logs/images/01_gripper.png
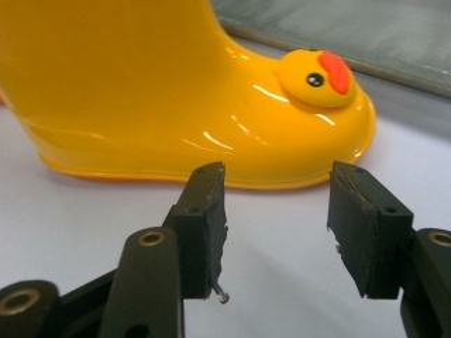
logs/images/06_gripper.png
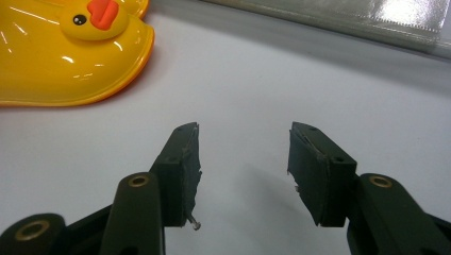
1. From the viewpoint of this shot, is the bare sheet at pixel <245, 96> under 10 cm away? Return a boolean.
false
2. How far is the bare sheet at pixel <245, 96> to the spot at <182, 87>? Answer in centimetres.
5.0 cm
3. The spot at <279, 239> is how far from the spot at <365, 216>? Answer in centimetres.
6.3 cm
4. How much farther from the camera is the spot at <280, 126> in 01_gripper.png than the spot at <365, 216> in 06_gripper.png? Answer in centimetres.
9.8 cm
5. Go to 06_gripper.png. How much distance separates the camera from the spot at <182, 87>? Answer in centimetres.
18.2 cm
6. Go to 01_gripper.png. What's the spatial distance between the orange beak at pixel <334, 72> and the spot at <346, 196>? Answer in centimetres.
9.4 cm
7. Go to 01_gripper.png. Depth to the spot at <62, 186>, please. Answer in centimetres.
20.5 cm
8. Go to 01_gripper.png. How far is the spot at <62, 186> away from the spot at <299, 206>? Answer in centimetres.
15.0 cm
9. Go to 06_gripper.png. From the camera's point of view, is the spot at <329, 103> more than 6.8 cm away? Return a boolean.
true
